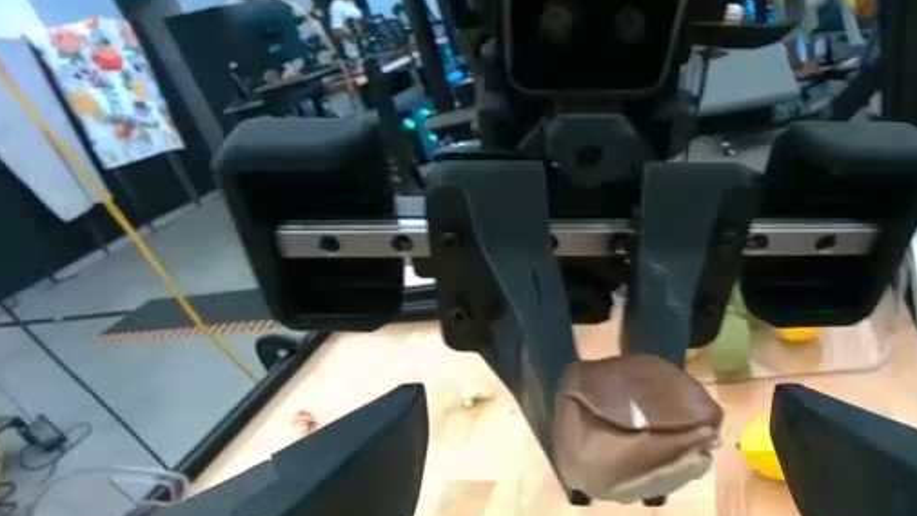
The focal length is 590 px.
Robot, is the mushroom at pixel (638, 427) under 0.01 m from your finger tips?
No.
